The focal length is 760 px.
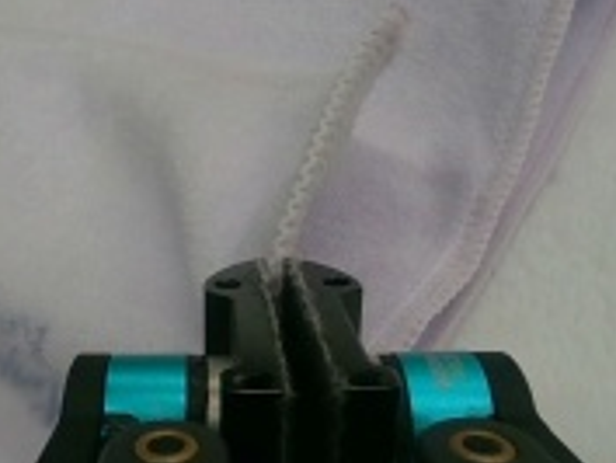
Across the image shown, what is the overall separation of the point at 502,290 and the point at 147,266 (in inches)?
2.81

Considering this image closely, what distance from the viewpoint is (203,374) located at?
3.27 inches

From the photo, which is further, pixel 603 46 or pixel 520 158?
pixel 603 46

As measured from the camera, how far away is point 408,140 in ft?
0.569

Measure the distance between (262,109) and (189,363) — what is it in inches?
3.58

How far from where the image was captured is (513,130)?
166 millimetres

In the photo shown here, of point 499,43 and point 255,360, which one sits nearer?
point 255,360

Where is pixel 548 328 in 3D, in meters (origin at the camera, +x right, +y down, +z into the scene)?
(0.045, 0.019, 0.150)

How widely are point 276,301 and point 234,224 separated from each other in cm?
3.8

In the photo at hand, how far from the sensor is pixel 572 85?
0.631 feet

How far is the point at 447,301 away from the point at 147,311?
5.7 centimetres

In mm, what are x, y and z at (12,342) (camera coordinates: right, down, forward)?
(-66, 25, 161)

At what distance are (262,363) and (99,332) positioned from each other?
2.90 inches

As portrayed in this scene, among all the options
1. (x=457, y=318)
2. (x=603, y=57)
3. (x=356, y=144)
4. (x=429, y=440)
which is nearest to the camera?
(x=429, y=440)

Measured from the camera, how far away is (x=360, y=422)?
78 millimetres

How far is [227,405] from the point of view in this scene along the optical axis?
7.7cm

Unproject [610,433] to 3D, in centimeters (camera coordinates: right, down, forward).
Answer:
(5.1, 3.5, 13.5)

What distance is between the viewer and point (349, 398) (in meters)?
0.077

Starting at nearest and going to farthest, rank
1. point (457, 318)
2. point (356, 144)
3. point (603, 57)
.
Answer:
1. point (457, 318)
2. point (356, 144)
3. point (603, 57)

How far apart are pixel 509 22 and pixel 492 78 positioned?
1.3 cm

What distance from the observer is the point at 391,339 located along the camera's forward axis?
0.137 m

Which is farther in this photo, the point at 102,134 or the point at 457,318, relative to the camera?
the point at 102,134

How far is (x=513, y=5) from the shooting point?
0.175 metres
